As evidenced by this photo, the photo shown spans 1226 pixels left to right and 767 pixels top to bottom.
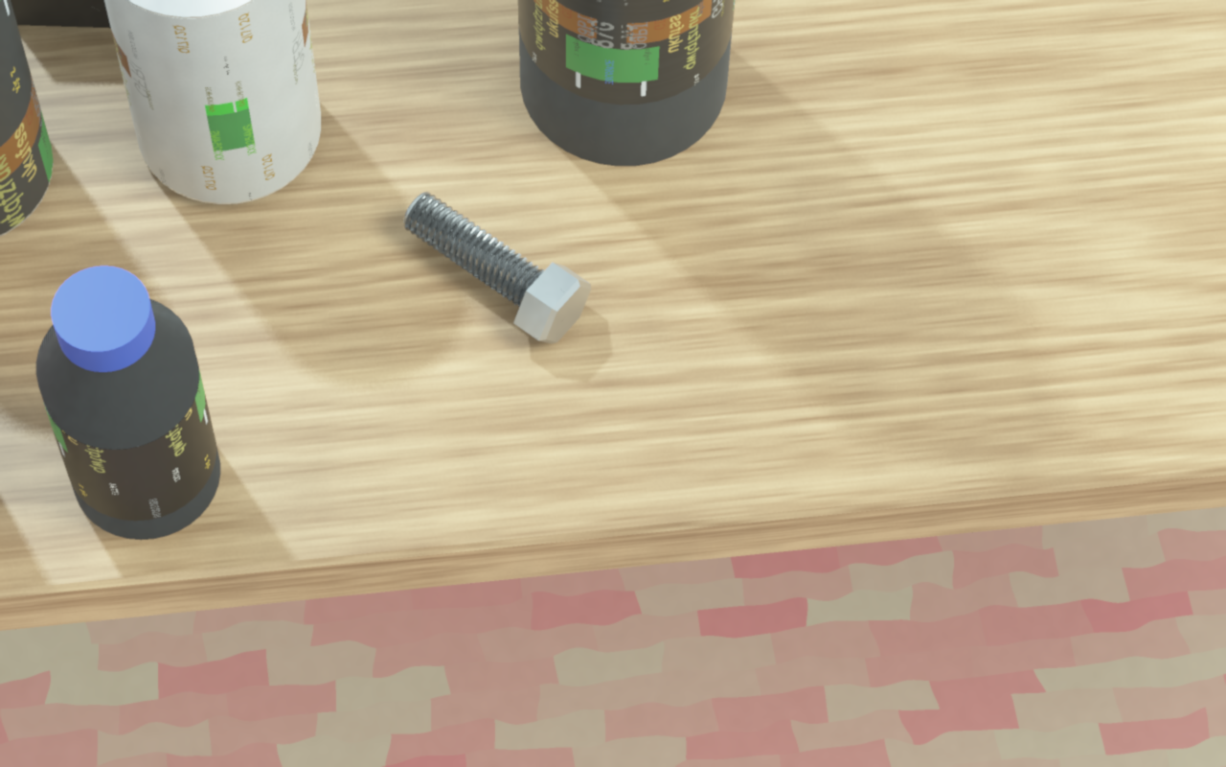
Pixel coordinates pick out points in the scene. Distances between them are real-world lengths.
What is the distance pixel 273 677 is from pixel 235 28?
3.002ft

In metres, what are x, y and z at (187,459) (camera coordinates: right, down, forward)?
(-0.138, 0.025, 0.950)

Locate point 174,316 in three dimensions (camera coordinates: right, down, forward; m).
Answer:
(-0.139, -0.021, 0.929)

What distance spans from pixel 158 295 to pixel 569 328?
0.14 m

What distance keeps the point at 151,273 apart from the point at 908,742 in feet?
2.88

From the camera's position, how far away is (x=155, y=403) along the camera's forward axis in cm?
91.3

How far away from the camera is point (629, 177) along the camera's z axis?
105.2 cm

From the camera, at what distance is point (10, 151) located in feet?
3.28

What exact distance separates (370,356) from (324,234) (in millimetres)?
52

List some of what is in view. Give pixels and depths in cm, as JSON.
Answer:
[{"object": "bottle", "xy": [127, 406], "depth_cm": 90.9}]

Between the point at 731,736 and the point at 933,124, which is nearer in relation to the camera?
the point at 933,124

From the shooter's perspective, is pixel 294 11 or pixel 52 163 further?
pixel 52 163

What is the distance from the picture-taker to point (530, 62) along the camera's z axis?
3.387 feet

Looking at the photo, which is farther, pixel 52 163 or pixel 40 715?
pixel 40 715

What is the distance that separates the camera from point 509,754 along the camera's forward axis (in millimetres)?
1790

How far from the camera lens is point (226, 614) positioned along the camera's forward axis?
1.83 m

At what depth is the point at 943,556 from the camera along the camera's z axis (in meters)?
1.86

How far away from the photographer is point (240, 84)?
0.98m
